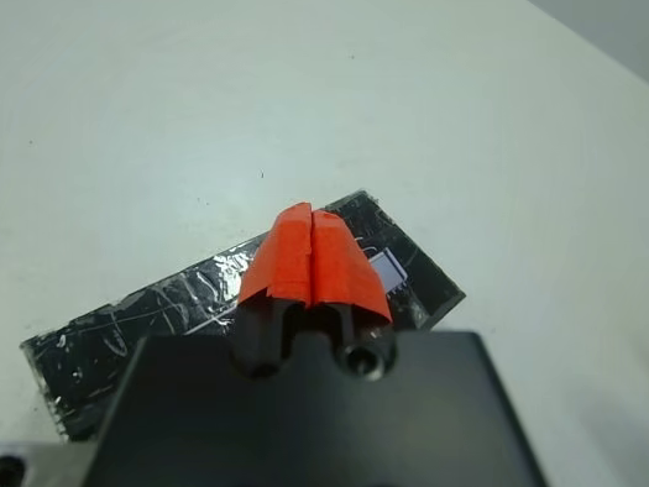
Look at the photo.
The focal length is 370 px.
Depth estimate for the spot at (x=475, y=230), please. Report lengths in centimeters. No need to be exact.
Around 22 centimeters.
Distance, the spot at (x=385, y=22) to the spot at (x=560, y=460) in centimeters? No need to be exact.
Around 33 centimeters.
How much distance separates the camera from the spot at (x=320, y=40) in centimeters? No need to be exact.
Around 28 centimeters.
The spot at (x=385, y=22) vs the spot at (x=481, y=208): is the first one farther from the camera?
Yes.
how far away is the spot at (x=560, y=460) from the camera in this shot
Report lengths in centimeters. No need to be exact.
Around 16 centimeters.
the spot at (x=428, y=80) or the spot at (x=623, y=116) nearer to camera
The spot at (x=428, y=80).
